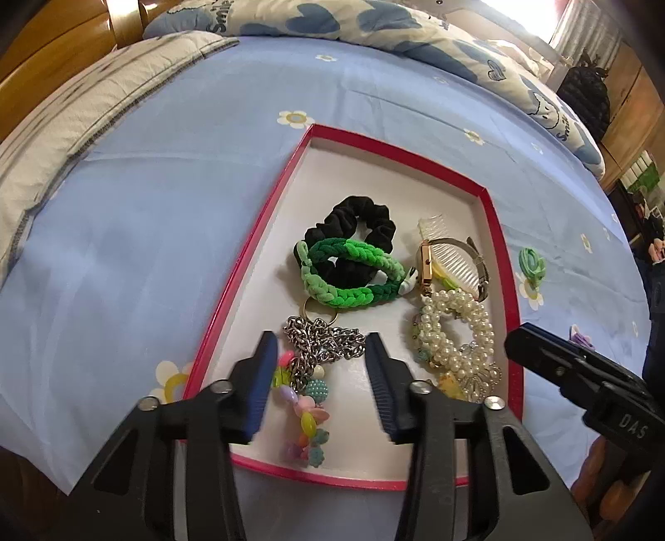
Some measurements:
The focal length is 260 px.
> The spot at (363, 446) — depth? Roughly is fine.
Approx. 5 in
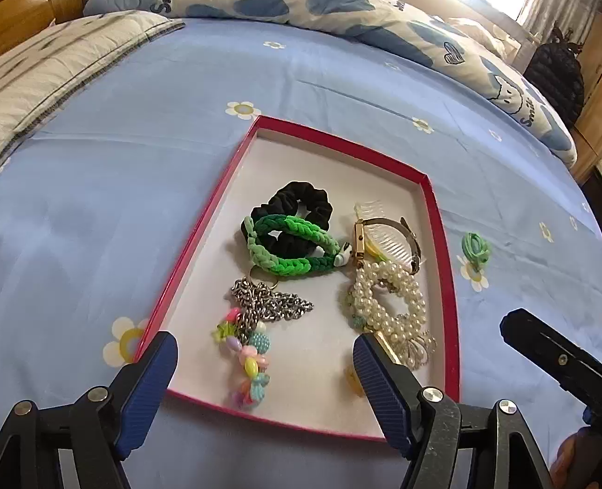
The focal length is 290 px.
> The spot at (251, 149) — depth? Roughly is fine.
Approx. 12 in
